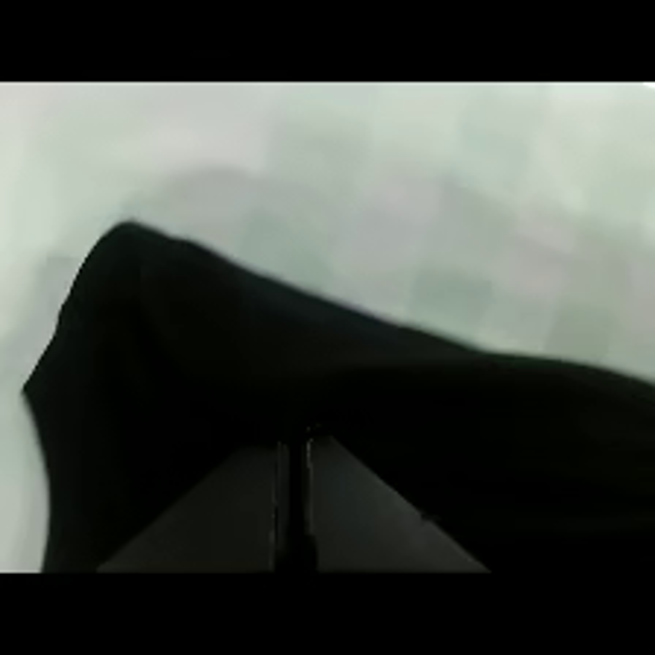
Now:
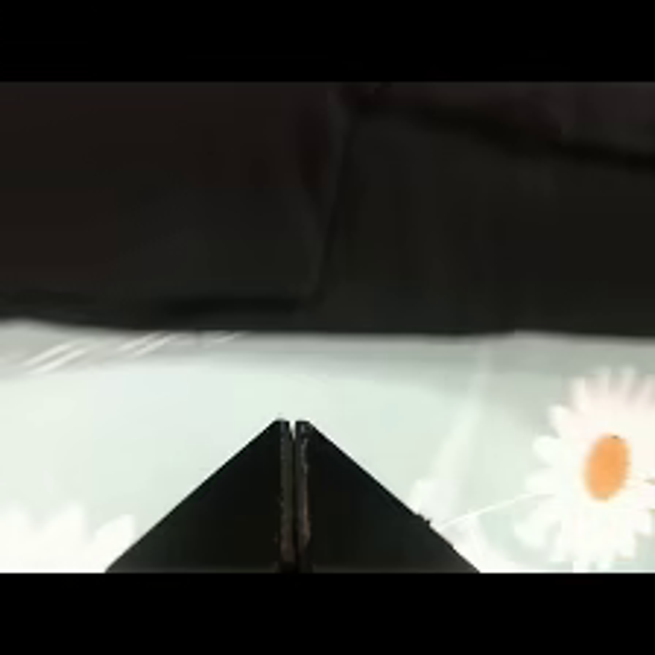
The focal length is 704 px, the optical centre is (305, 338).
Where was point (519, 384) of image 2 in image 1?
out of view
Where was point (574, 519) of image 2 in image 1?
out of view
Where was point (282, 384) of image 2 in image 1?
out of view
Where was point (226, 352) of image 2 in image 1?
out of view
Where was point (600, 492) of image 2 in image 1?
out of view
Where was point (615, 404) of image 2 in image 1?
out of view
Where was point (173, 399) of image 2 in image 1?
out of view
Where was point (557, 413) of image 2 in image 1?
out of view
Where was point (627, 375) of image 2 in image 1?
out of view
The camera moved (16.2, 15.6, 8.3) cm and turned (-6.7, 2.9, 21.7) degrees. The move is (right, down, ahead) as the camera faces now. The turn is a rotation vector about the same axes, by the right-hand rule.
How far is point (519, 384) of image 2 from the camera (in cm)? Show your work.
Same point in image 1: out of view, so can't triangulate
Estimated depth ≈ 36.8 cm
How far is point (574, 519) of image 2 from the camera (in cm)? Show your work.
Same point in image 1: out of view, so can't triangulate
Estimated depth ≈ 39.8 cm
